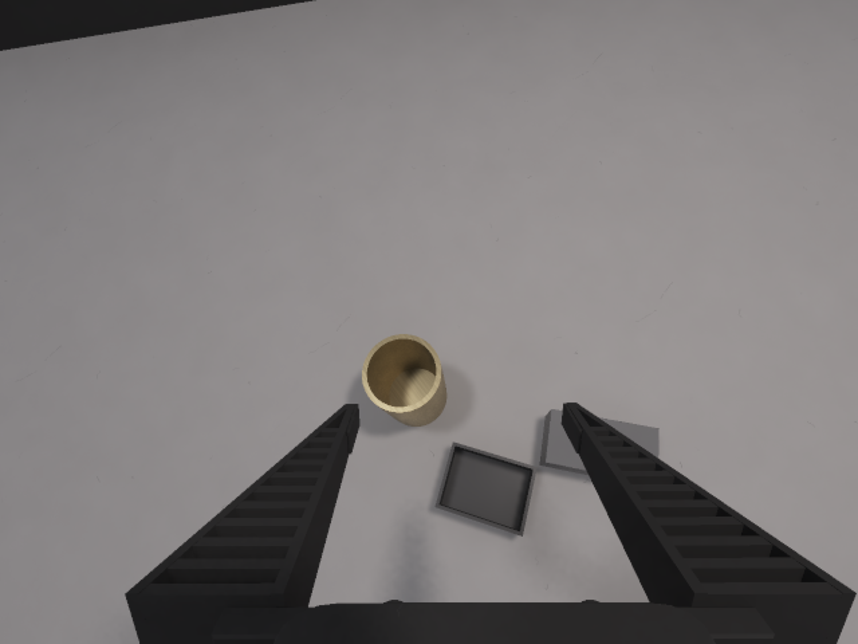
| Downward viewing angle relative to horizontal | 68° |
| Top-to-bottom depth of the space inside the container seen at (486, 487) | 2.6 centimetres |
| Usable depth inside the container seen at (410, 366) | 8.9 centimetres |
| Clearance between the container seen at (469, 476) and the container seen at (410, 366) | 3.0 centimetres |
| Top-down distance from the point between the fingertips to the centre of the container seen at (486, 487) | 2.4 centimetres |
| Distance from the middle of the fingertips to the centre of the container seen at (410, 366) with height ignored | 8.8 centimetres |
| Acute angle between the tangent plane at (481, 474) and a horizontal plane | 0° |
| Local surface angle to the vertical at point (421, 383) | 90° |
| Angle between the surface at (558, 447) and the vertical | 90° |
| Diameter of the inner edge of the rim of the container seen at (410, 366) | 5.9 centimetres |
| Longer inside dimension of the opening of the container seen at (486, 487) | 7.3 centimetres |
